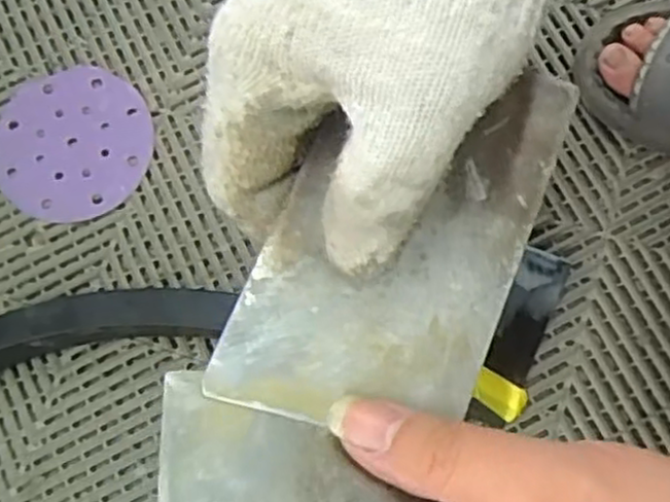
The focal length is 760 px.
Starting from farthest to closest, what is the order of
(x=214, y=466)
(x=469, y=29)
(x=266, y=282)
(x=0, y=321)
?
(x=0, y=321) > (x=266, y=282) > (x=214, y=466) > (x=469, y=29)

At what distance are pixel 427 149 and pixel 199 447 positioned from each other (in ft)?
0.332

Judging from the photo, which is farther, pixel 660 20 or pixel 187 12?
pixel 187 12

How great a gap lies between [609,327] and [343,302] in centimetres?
43.2

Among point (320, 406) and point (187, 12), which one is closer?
point (320, 406)

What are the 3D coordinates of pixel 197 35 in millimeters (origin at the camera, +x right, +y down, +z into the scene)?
(-125, -195, 691)

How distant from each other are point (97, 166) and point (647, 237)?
46.9cm

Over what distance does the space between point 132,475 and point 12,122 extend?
1.055 feet

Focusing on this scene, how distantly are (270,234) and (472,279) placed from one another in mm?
64

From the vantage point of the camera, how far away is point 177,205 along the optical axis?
2.165ft

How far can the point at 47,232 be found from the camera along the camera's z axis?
0.654m

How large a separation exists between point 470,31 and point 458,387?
0.103 m

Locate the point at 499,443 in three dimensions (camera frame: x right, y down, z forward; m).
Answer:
(0.042, 0.050, 0.194)

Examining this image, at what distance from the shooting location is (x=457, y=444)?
0.196 metres

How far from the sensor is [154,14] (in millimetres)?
699

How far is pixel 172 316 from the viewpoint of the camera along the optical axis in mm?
588

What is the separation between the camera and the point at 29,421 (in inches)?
24.34

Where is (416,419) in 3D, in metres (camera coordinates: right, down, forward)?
(0.022, 0.046, 0.208)

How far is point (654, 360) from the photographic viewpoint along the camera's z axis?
1.932 feet

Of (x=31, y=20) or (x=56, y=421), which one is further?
(x=31, y=20)

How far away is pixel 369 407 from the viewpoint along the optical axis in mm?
214

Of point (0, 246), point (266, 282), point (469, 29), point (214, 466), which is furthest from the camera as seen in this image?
point (0, 246)

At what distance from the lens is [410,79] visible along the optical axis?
185 mm
